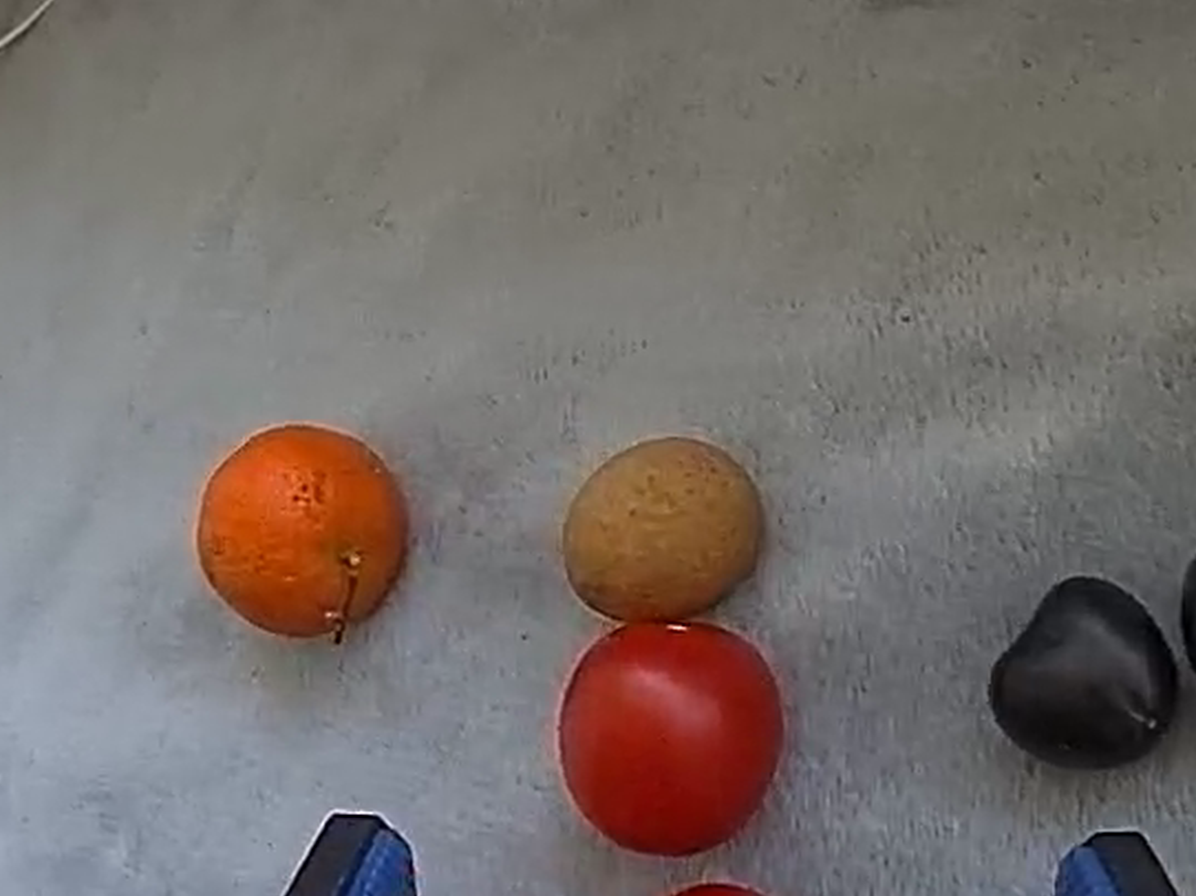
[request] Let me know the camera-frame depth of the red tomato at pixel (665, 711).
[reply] The red tomato at pixel (665, 711) sits about 18.1 centimetres away.
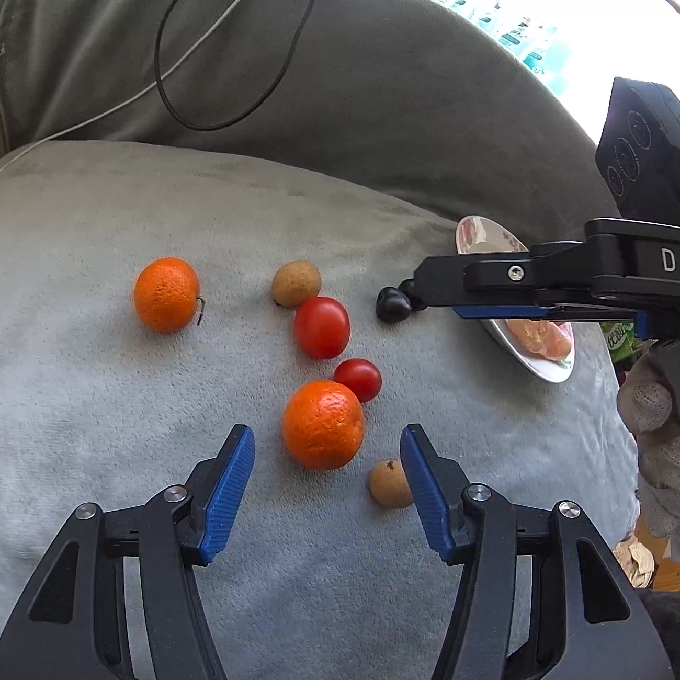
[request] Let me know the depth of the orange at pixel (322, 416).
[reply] The orange at pixel (322, 416) sits about 13.0 centimetres away.
